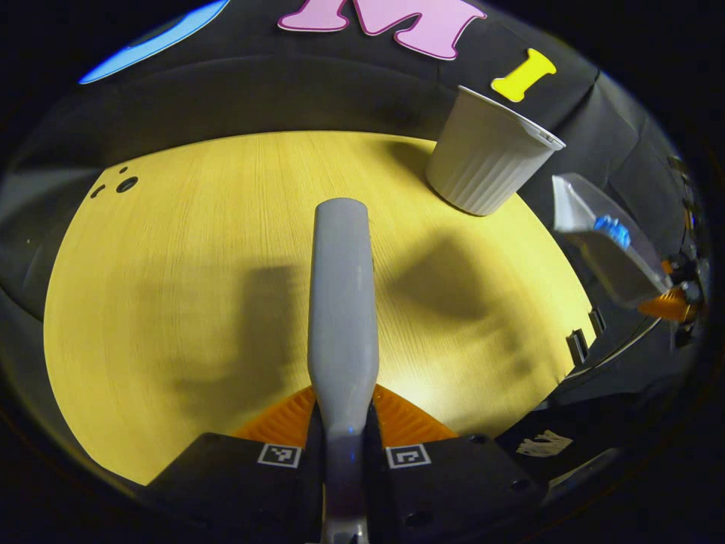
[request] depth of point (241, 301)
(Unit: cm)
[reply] From the viewpoint of this photo, point (241, 301) is 19.6 cm away.
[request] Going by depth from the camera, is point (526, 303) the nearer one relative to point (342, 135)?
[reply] Yep
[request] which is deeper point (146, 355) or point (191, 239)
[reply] From the camera's viewpoint, the farther of point (146, 355) and point (191, 239) is point (191, 239).
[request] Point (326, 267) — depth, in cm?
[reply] The camera sees point (326, 267) at a depth of 12.3 cm.
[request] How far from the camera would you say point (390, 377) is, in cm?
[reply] The camera is separated from point (390, 377) by 19.4 cm.
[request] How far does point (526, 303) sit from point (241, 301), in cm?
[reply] Measured in 3D, the distance from point (241, 301) to point (526, 303) is 35.4 cm.
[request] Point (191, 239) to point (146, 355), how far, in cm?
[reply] The straight-line distance between point (191, 239) and point (146, 355) is 14.8 cm.
